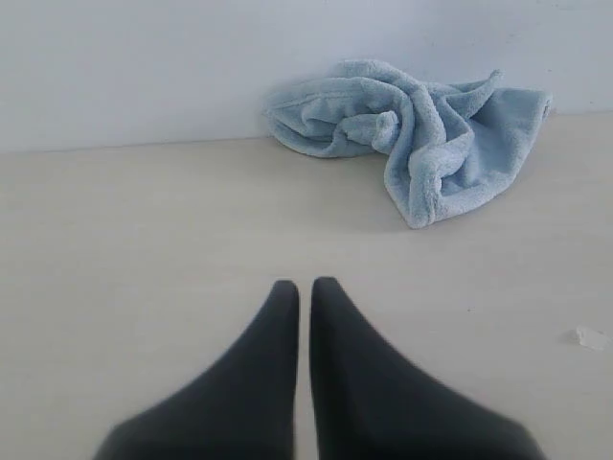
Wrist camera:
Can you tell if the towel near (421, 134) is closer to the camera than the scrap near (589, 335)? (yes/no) no
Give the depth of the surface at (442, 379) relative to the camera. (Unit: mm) That's 317 mm.
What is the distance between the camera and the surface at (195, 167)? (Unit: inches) About 24.1 in.
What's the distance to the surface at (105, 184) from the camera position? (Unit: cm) It's 58.6 cm away.
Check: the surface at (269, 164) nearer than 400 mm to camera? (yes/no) no
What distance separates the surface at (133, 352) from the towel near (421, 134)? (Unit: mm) 331 mm or so.
